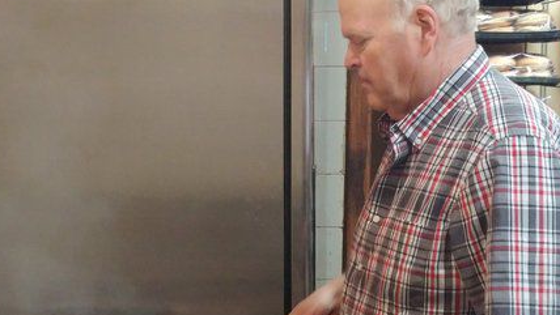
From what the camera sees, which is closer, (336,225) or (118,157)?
(118,157)

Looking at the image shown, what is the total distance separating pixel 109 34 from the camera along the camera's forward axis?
293cm

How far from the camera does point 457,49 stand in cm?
203

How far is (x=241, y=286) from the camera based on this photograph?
2.96 meters

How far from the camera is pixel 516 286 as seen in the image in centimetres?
174

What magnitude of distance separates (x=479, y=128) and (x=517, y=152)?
4.0 inches

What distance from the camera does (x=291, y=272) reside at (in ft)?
9.68

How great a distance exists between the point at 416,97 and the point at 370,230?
0.26 m

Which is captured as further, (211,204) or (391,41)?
(211,204)

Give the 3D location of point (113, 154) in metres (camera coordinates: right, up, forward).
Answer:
(-0.44, 0.01, 2.95)

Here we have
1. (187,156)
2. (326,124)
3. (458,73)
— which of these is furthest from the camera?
(326,124)

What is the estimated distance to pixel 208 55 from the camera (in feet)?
9.51

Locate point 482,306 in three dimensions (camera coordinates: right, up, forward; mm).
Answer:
(333, -246, 1854)

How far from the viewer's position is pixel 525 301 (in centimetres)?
174

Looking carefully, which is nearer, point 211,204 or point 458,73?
point 458,73

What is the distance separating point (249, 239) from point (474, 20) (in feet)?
3.60

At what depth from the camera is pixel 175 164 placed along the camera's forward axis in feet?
9.63

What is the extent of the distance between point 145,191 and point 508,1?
1.81 meters

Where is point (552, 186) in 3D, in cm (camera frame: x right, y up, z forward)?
(42, -5, 177)

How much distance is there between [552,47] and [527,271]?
2.86m

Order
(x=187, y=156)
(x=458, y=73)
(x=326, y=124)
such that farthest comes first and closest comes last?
(x=326, y=124) > (x=187, y=156) > (x=458, y=73)

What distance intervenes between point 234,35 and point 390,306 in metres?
1.13

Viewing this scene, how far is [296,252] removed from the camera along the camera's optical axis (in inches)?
116
